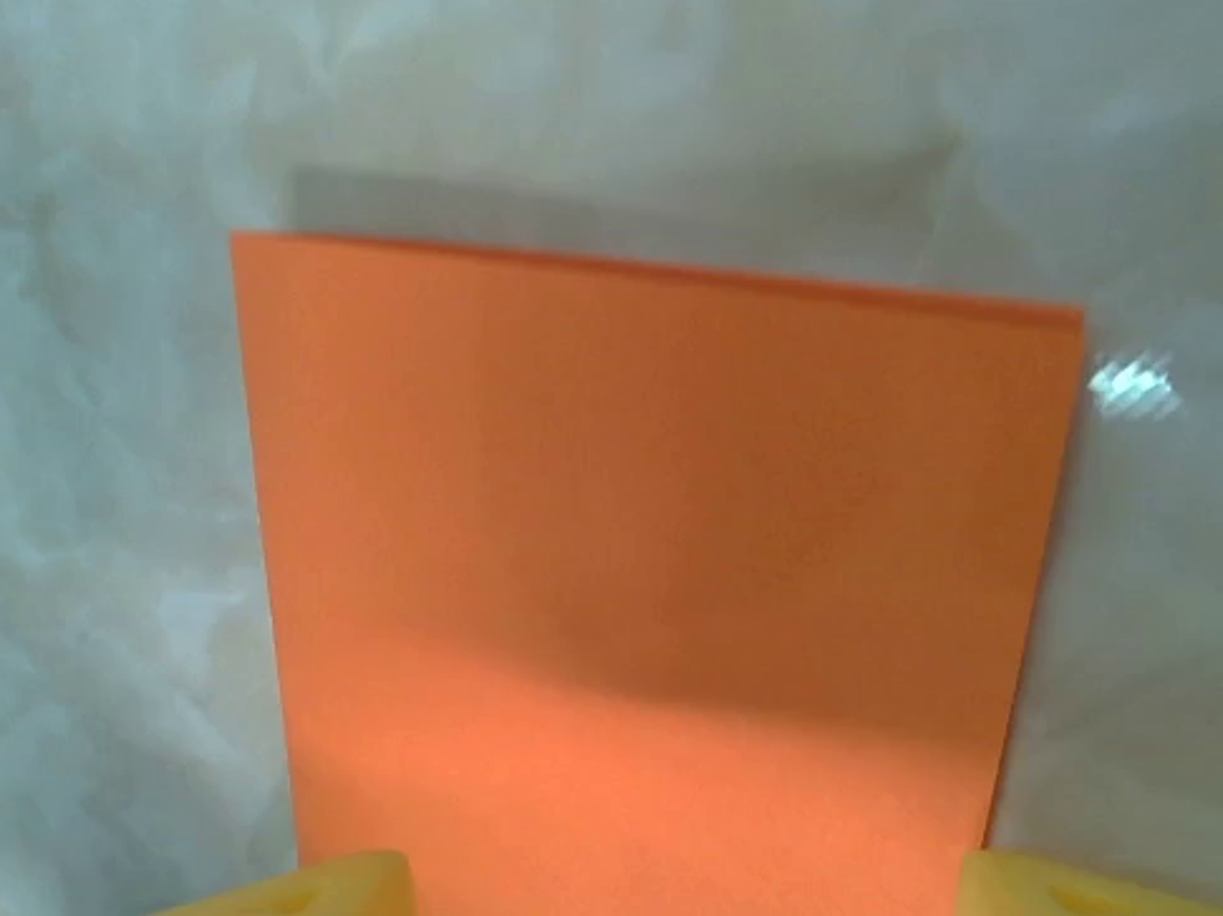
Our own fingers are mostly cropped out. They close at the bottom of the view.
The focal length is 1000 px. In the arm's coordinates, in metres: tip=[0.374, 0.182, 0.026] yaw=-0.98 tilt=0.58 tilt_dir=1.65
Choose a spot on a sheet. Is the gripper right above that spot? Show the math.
Sheet: pixel (656, 589)
Going straight down, the gripper lands at: (764, 822)
Gap right in the picture: about -0.013 m
Gap up in the picture: about 0.024 m
Picture right, in the arm's axes = (cos(yaw), sin(yaw)) = (cos(-0.98), sin(-0.98)) = (0.557, -0.830)
Picture up, in the arm's axes = (-sin(yaw), cos(yaw)) = (0.830, 0.557)
Move = gap right * picture right + gap up * picture up = -0.013 * (0.557, -0.830) + 0.024 * (0.830, 0.557) = (0.013, 0.024) m
Target = tip + move = (0.374, 0.182) + (0.013, 0.024) = (0.387, 0.206) m
Length of the move = sqrt(0.013^2 + 0.024^2) = 0.027 m
Lined up (within 0.02 m)? 0.027 >= 0.02, so no
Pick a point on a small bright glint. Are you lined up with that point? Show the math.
Small bright glint: pixel (1128, 379)
Going straight down, the gripper lands at: (764, 822)
Gap right in the picture: about 0.033 m
Gap up in the picture: about 0.048 m
Picture right, in the arm's axes = (cos(yaw), sin(yaw)) = (cos(-0.98), sin(-0.98)) = (0.557, -0.830)
Picture up, in the arm's axes = (-sin(yaw), cos(yaw)) = (0.830, 0.557)
Move = gap right * picture right + gap up * picture up = 0.033 * (0.557, -0.830) + 0.048 * (0.830, 0.557) = (0.058, -0.001) m
Target = tip + move = (0.374, 0.182) + (0.058, -0.001) = (0.432, 0.181) m
Length of the move = sqrt(0.058^2 + (-0.001)^2) = 0.058 m
Lined up (within 0.02 m)? 0.058 >= 0.02, so no
